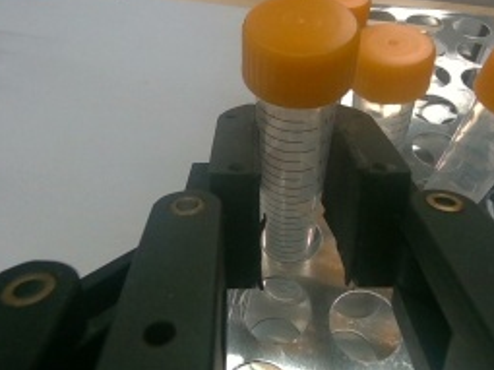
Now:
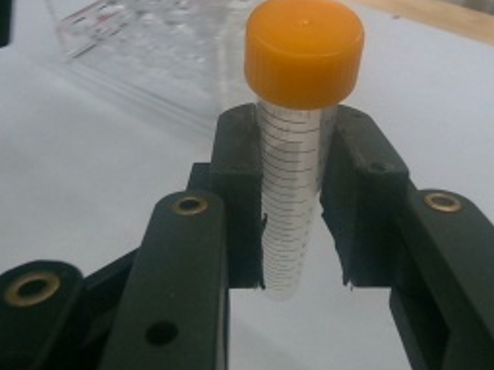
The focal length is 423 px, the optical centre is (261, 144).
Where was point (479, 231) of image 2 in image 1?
on the gripper
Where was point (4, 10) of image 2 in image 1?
moved
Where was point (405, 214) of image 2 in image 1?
on the gripper
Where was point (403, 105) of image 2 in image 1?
[107, 73]
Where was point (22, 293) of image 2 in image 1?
on the gripper
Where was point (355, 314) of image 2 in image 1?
hidden
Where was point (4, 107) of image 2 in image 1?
out of view
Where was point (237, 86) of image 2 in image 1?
out of view
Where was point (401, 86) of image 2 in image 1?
[109, 55]
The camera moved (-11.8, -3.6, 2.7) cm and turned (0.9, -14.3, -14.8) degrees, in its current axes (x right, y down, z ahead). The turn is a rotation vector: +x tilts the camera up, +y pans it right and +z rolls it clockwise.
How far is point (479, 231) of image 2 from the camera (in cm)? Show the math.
In image 1: it moves with the camera, so can't triangulate
Depth by eye ≈ 6.5 cm
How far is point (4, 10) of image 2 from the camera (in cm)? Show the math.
In image 1: it moved, so can't triangulate
Depth by eye ≈ 11.6 cm
